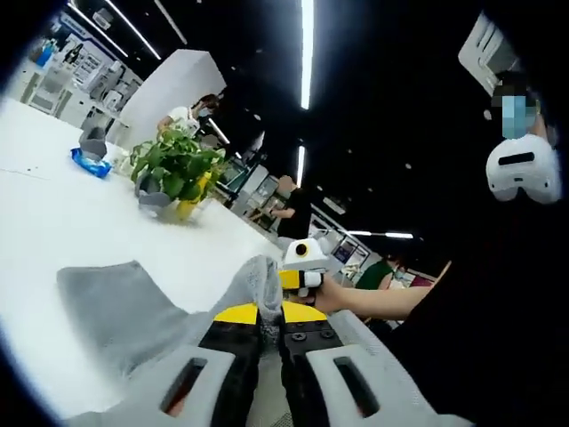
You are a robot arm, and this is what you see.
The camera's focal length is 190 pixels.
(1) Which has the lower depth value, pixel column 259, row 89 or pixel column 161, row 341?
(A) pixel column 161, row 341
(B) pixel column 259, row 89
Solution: A
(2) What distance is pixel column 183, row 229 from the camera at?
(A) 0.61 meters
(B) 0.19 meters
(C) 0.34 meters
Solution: A
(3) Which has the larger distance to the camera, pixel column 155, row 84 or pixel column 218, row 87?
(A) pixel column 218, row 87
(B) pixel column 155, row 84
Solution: A
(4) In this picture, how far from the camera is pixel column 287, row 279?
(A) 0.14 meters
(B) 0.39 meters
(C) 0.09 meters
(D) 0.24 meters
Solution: D
